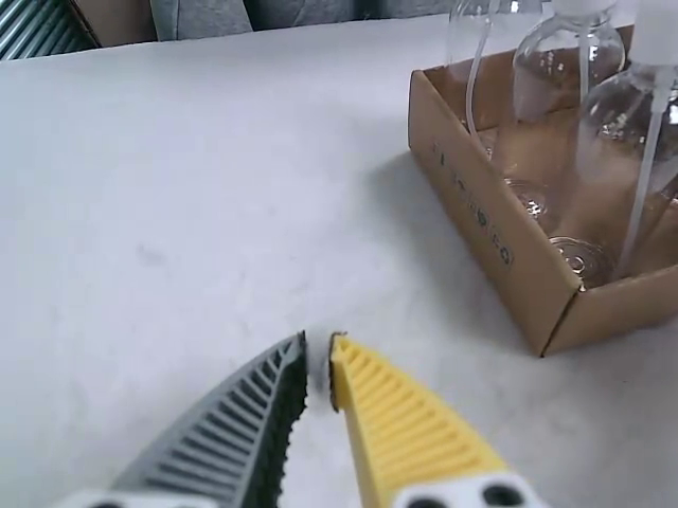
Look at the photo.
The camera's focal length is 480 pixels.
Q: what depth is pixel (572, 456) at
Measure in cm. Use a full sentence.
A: Pixel (572, 456) is at a depth of 17.5 cm.
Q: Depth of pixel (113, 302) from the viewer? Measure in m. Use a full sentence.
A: The camera is separated from pixel (113, 302) by 0.237 m.
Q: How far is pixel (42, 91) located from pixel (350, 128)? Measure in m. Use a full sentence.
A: The segment joining pixel (42, 91) and pixel (350, 128) has a length of 0.255 m.
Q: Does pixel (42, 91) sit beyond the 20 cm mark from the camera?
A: yes
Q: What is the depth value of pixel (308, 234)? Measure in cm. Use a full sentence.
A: The range from the camera to pixel (308, 234) is 25.8 cm.
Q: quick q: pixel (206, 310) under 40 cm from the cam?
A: yes
